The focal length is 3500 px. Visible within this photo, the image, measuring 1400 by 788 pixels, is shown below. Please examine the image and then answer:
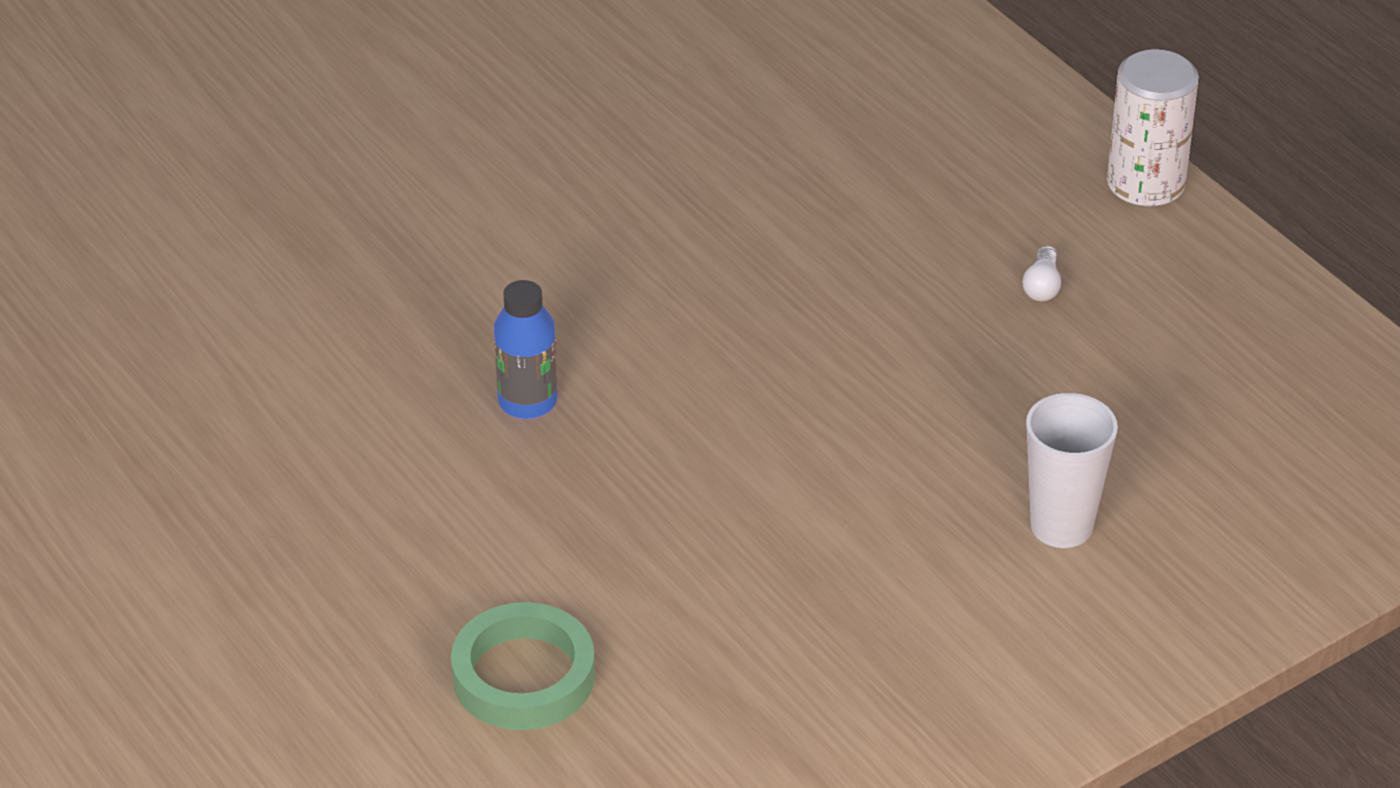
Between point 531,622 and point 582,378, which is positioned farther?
point 582,378

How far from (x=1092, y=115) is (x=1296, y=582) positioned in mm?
570

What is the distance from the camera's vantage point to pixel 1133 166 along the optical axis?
114.85 inches

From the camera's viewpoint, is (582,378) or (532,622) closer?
(532,622)

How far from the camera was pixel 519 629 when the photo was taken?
258.0 centimetres

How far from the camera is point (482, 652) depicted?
2574 mm

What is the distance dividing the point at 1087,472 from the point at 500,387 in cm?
47.6

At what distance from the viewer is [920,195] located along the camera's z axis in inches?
116.46

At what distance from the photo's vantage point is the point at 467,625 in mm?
2564

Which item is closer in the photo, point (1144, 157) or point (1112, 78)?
point (1144, 157)

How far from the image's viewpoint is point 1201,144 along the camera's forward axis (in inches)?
165.14

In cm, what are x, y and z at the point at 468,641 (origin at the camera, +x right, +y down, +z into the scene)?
(-16.9, 18.1, 255.3)

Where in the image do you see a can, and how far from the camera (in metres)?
(1152, 127), 2.884 metres

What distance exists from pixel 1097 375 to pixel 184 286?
74.9 centimetres

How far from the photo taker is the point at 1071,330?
283.4 centimetres

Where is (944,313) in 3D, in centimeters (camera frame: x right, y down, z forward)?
(19.9, -6.6, 284.9)

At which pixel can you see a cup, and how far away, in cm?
(1067, 465), 258.3 cm

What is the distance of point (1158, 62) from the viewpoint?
2893mm

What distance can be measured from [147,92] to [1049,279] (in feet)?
2.678
